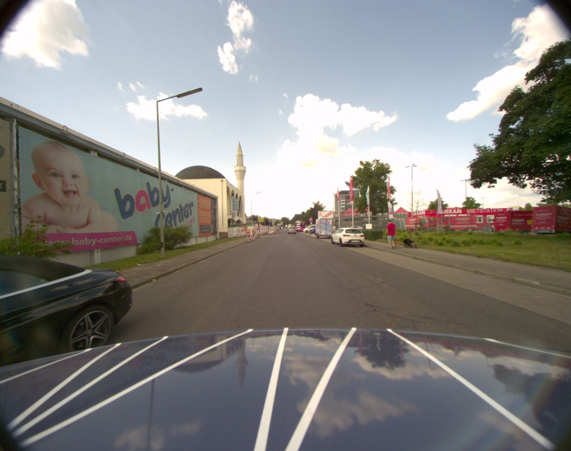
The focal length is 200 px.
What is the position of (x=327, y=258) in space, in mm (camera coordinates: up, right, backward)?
(-1573, 2105, -10296)

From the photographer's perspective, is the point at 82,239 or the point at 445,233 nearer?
the point at 82,239

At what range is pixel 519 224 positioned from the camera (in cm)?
1854

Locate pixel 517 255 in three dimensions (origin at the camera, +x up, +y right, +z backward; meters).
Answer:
(-1.28, 10.76, -9.34)

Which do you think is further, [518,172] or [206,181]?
[206,181]

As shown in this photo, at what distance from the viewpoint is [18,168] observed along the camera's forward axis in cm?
916

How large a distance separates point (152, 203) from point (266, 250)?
11.9 metres

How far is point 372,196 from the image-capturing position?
5801 centimetres

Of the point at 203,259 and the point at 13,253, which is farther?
the point at 203,259

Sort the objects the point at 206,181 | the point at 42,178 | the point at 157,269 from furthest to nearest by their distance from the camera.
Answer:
the point at 206,181 → the point at 42,178 → the point at 157,269

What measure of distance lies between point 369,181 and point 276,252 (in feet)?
189

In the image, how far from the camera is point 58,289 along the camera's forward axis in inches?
95.3

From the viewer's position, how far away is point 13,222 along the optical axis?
884 centimetres

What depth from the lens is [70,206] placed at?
11.2 meters

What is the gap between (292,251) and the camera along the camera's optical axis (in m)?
13.2

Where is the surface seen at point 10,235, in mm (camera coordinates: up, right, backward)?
(-346, -12010, -8708)

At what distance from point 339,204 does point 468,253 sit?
4408cm

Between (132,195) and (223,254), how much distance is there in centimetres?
910

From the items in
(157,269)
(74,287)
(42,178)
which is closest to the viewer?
(74,287)

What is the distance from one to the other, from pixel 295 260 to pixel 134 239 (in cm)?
1386

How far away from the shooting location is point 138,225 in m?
16.3

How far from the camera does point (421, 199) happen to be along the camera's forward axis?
18324 mm

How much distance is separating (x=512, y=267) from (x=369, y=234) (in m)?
11.9
